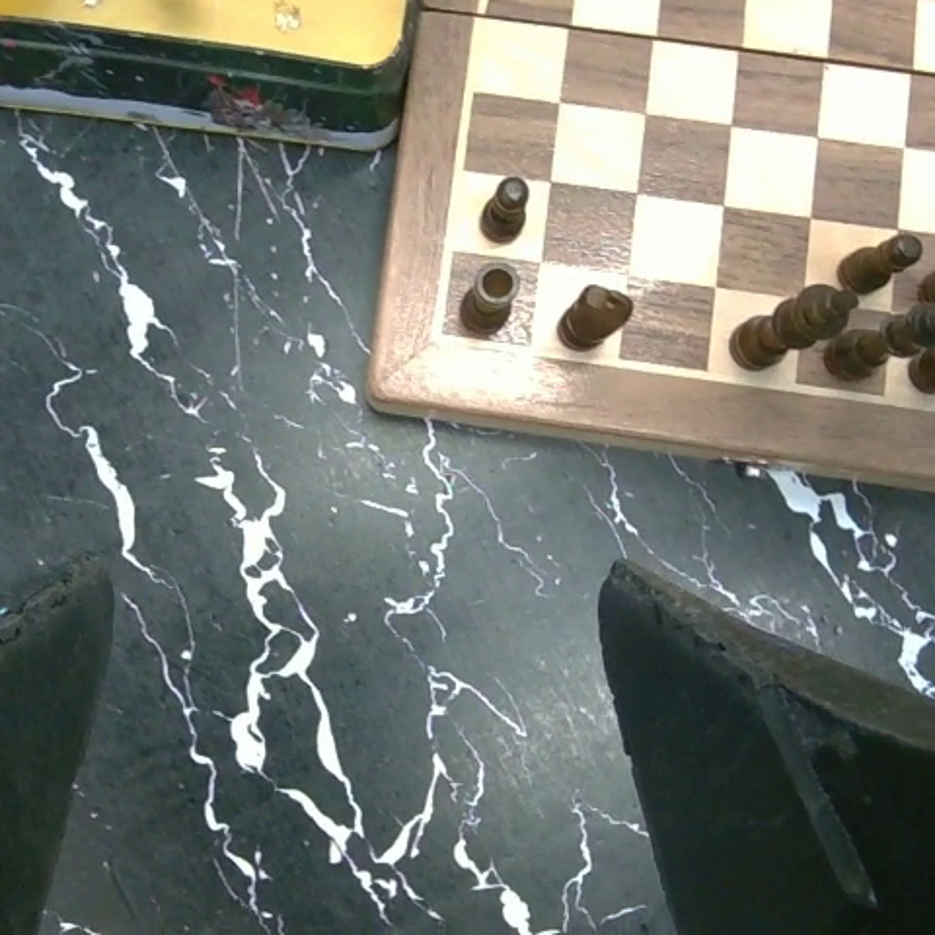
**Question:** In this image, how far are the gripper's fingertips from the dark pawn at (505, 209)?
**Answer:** ~166 mm.

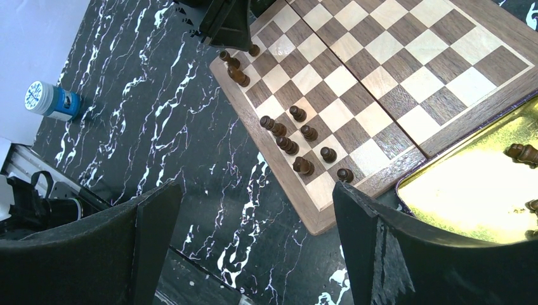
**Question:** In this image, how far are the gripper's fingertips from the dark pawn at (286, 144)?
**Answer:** ~157 mm.

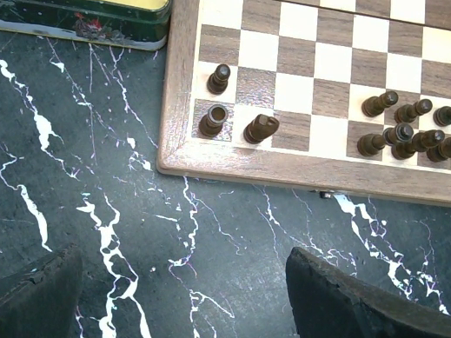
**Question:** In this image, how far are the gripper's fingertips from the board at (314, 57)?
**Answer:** ~224 mm.

